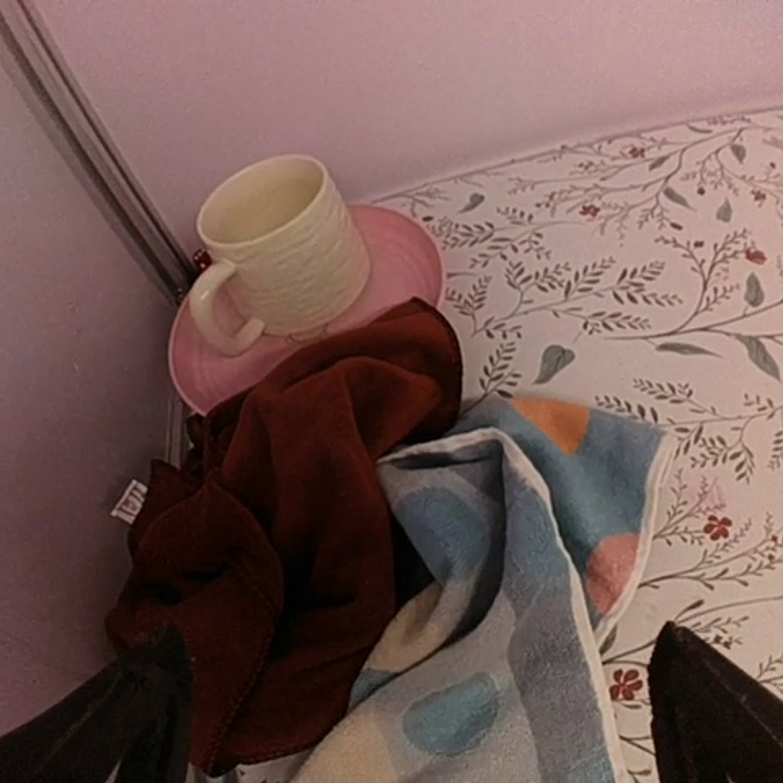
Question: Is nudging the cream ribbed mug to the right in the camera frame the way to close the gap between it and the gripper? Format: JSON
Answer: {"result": "yes"}

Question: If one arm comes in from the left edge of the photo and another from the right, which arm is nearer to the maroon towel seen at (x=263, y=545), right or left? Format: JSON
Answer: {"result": "left"}

